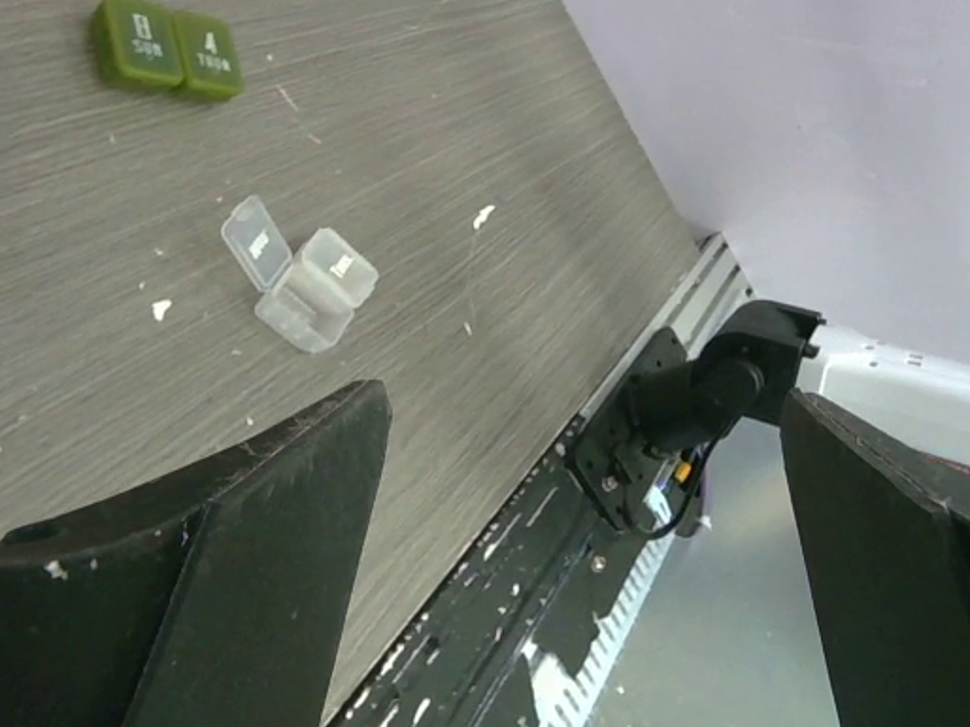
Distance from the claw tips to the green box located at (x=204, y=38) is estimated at 0.318 m.
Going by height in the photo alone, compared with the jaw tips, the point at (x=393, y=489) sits lower.
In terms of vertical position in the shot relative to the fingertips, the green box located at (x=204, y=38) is further up.
